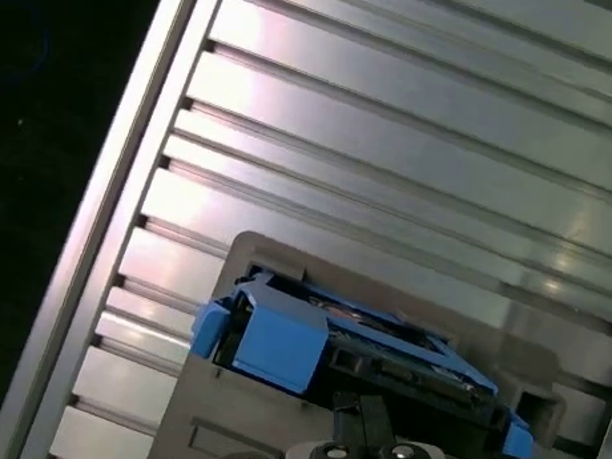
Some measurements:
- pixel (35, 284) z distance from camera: 1118 millimetres
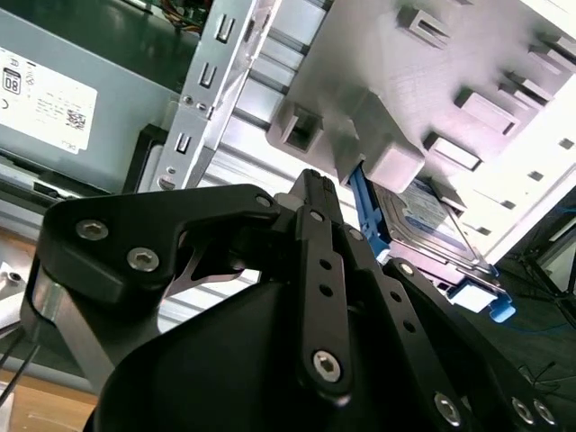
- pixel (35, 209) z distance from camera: 213 millimetres
